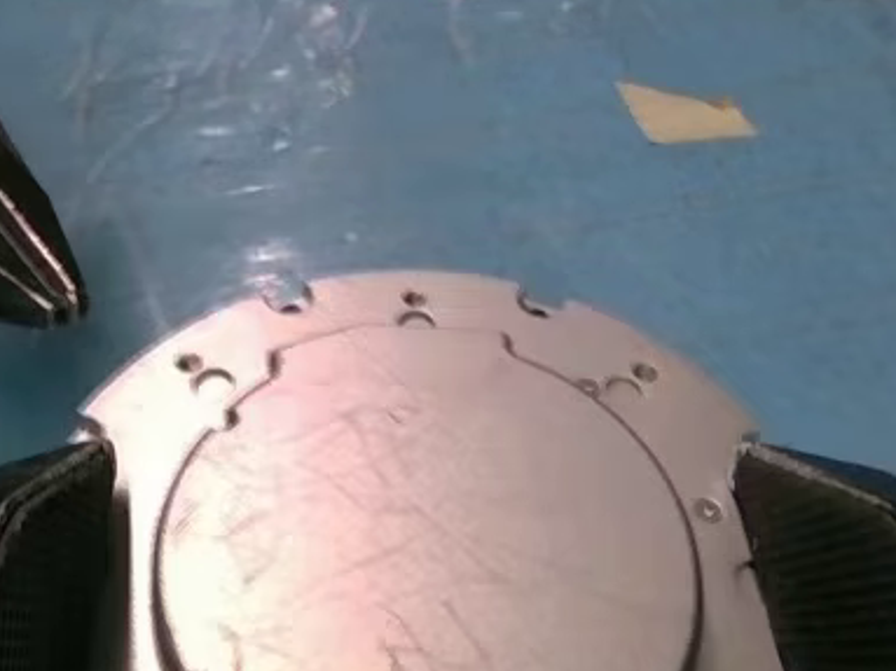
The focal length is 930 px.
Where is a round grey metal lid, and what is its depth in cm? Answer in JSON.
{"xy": [440, 630], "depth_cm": 8.4}
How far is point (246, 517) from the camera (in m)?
0.093
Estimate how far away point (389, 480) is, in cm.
9.5
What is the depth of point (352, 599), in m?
0.086
